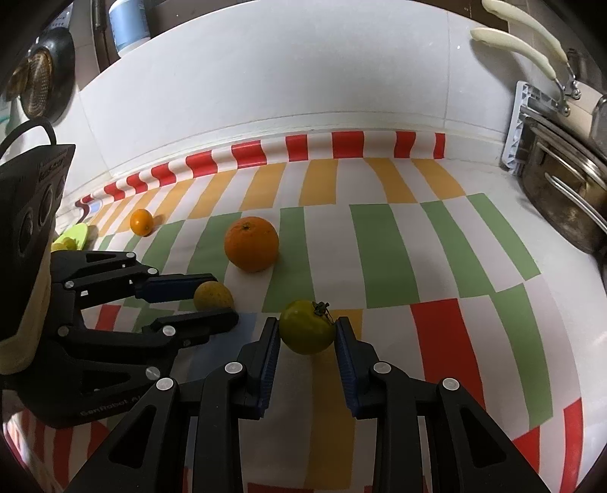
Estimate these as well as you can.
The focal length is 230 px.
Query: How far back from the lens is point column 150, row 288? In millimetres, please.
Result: 123 mm
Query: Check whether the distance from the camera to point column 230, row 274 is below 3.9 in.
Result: Nope
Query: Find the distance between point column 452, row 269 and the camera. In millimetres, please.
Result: 155 mm
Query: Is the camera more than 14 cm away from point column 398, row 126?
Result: Yep
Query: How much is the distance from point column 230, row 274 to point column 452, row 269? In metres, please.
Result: 0.173 m
